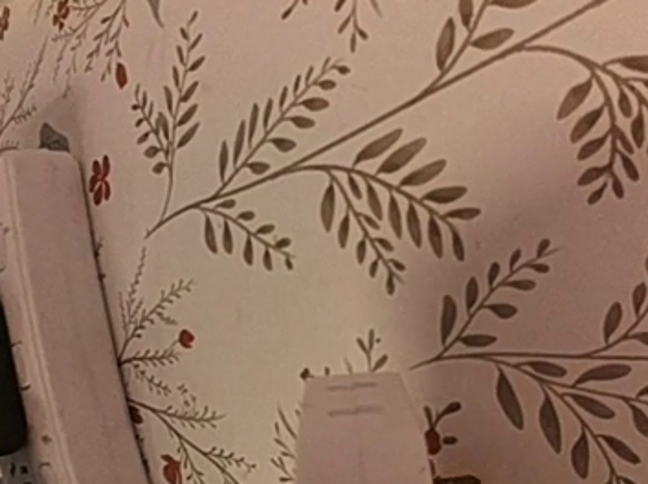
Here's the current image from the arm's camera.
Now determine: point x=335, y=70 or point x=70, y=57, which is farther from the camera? Point x=70, y=57
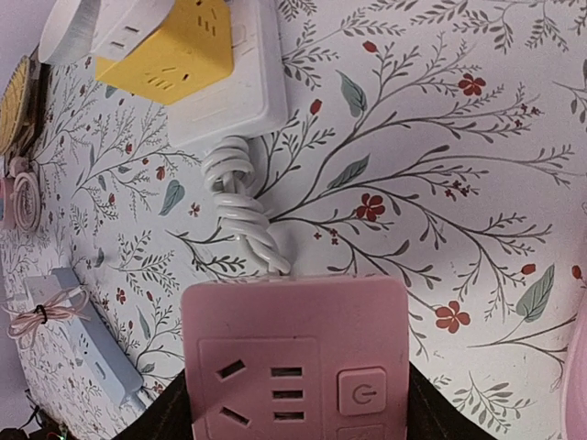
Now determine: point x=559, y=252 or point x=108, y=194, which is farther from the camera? Point x=108, y=194
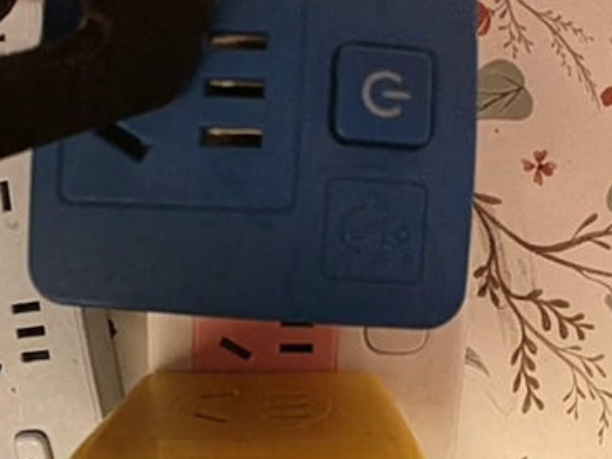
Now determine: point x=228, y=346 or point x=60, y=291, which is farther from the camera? Point x=228, y=346
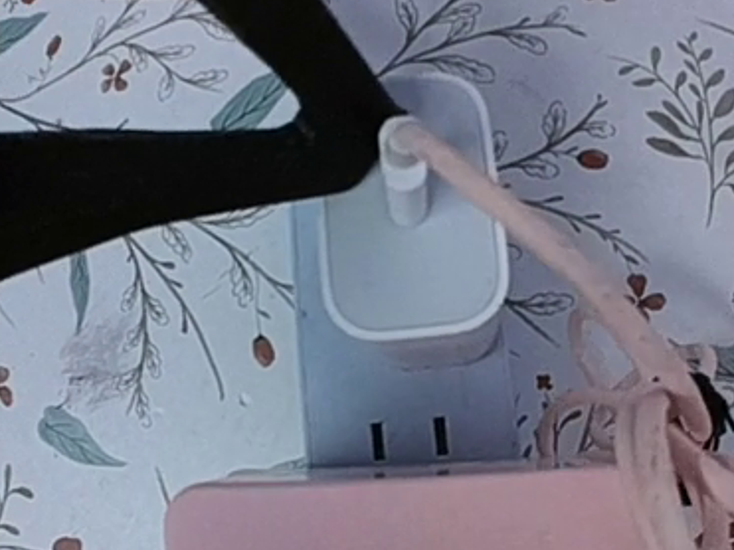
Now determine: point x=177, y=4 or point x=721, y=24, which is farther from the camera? Point x=177, y=4
